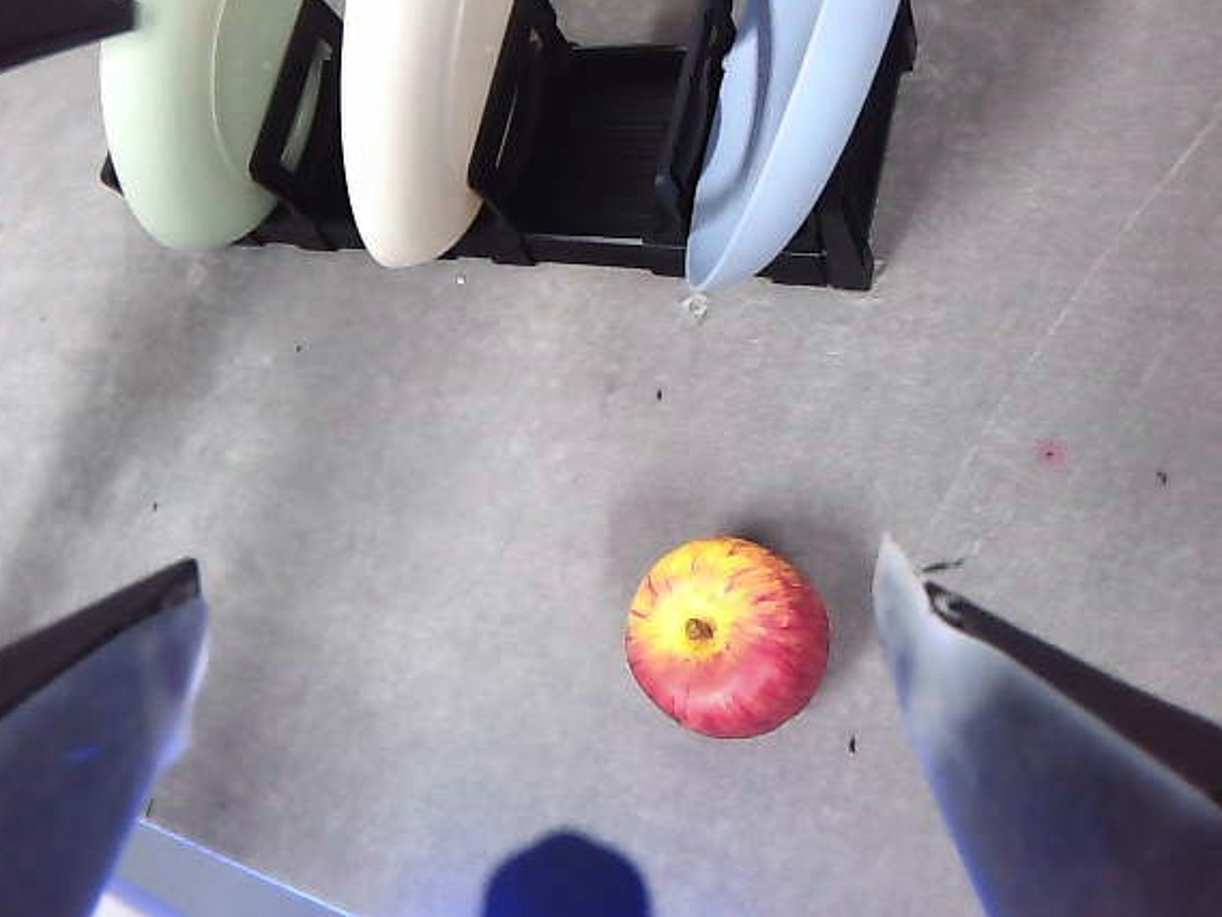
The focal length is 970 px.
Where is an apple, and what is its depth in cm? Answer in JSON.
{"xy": [729, 628], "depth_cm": 33.8}
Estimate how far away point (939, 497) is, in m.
0.381
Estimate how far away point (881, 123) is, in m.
0.413
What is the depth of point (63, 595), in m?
0.561
